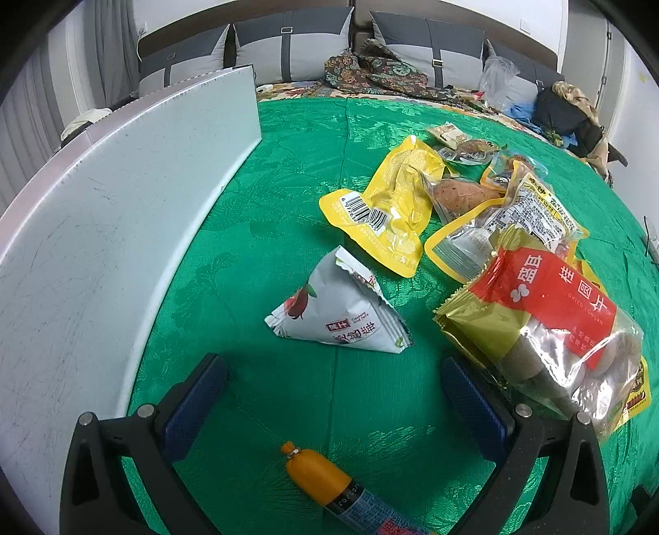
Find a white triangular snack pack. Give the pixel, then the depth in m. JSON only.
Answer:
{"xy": [342, 312], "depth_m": 0.100}

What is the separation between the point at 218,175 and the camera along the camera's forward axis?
18.8 centimetres

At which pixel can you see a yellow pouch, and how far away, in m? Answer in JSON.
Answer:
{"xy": [382, 210], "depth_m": 0.149}

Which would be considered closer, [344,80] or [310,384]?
[310,384]

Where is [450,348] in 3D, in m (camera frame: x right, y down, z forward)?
(0.060, 0.033, 0.116)

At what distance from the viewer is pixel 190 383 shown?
0.08 m

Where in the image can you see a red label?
[559,300]

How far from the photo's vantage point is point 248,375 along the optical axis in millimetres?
110

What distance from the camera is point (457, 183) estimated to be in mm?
162

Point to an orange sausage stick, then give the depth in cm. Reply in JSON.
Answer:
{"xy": [329, 486], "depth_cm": 7.2}

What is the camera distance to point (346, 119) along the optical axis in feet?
1.00

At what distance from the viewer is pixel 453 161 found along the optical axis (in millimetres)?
224

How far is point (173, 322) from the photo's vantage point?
0.411 ft

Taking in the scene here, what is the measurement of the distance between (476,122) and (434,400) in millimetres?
501

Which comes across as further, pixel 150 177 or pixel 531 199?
pixel 531 199

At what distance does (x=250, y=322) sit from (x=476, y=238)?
13.8 centimetres

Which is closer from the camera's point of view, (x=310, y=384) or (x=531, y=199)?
(x=310, y=384)

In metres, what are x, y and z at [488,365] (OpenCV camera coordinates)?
(0.066, 0.035, 0.089)

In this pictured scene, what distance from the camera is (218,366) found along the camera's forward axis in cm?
10.0

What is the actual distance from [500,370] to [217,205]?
217 mm

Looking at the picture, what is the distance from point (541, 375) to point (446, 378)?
4.6cm

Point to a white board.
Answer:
(102,230)
